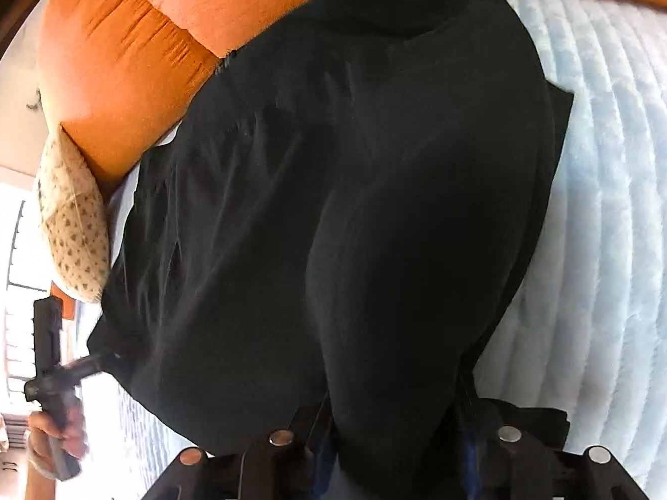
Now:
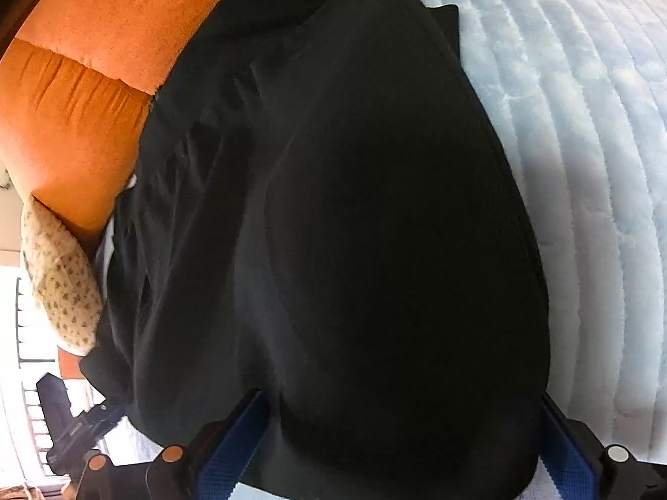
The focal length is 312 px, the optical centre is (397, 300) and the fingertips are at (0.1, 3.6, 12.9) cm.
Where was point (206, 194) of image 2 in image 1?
[275, 187]
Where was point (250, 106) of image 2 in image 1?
[338, 106]
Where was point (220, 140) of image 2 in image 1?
[298, 132]
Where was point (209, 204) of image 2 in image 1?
[276, 197]
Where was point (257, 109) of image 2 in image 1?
[346, 111]
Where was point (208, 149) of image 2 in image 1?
[281, 138]
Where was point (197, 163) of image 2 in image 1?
[265, 149]
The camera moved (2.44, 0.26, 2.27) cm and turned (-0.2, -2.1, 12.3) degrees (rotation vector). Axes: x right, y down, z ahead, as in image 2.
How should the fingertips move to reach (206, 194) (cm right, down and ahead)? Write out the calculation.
Same point in image 1: (275, 187)
Lens distortion: too large to triangulate
Depth ≈ 17.0 cm
Right of the camera ≈ -12.7 cm
Down from the camera ≈ -7.0 cm
From the fingertips = (right, down, depth) - fingertips = (-12.7, -7.0, 17.0) - (0.1, 3.6, 12.9) = (-12.8, -10.6, 4.1) cm
Is that point where the fingertips would close? no
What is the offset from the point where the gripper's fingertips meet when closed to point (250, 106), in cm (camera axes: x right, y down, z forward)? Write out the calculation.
Same point in image 1: (338, 106)
Lens distortion: too large to triangulate
Depth ≈ 16.6 cm
Right of the camera ≈ -10.1 cm
Down from the camera ≈ -13.3 cm
From the fingertips = (right, down, depth) - fingertips = (-10.1, -13.3, 16.6) - (0.1, 3.6, 12.9) = (-10.2, -16.9, 3.7) cm
Is that point where the fingertips would close? no
